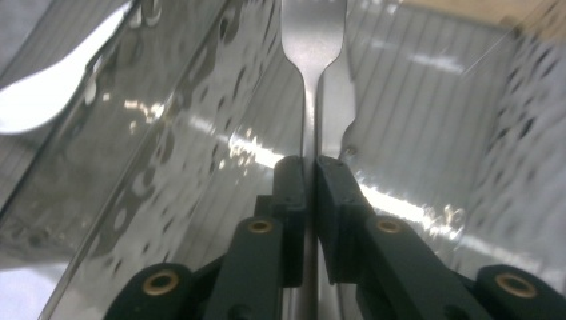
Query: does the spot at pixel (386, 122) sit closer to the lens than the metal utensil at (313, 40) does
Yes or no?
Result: No.
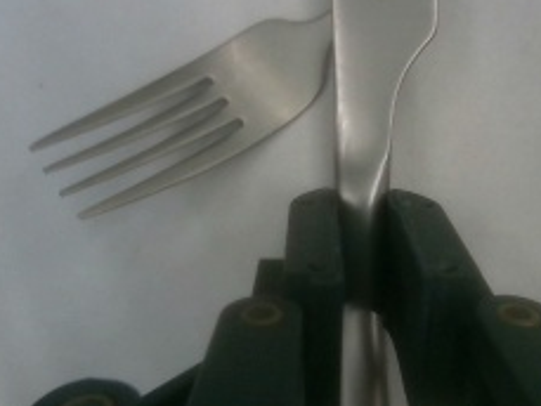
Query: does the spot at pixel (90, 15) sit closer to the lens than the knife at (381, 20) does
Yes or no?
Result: No.
